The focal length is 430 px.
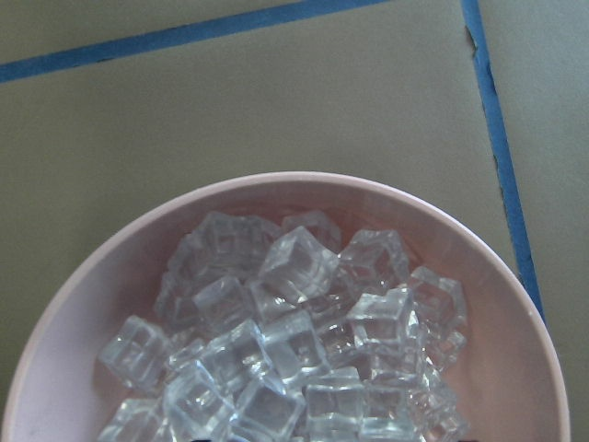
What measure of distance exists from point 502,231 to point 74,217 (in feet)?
0.82

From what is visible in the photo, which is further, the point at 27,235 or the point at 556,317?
the point at 556,317

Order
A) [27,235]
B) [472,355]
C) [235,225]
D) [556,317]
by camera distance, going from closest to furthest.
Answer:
[235,225] < [472,355] < [27,235] < [556,317]

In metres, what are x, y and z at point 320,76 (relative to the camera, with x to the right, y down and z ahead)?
(0.014, -0.082, 0.246)

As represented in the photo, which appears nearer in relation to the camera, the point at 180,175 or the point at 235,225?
the point at 235,225

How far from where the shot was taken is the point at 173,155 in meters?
0.24

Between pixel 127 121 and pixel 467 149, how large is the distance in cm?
19.7

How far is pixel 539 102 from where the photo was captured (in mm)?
254

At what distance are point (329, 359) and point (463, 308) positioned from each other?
65 mm

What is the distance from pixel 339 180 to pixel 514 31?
7.24 inches

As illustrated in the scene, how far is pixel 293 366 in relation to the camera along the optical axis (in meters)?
0.18

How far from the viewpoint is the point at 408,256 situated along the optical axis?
0.19 meters

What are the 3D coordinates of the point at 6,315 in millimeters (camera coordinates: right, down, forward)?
(-162, 54, 238)

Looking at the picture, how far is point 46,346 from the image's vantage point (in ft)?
0.49

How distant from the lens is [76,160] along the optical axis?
23.8 centimetres

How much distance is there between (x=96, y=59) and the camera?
0.24m

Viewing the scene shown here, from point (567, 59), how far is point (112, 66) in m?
0.27

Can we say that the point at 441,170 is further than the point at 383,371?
Yes

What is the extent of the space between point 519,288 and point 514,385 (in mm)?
51

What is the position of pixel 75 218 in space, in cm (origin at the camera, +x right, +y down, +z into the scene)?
(-12.4, -0.1, 23.9)

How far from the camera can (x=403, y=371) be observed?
189 mm

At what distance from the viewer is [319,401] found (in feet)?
0.60

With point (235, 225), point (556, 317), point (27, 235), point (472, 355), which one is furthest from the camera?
point (556, 317)
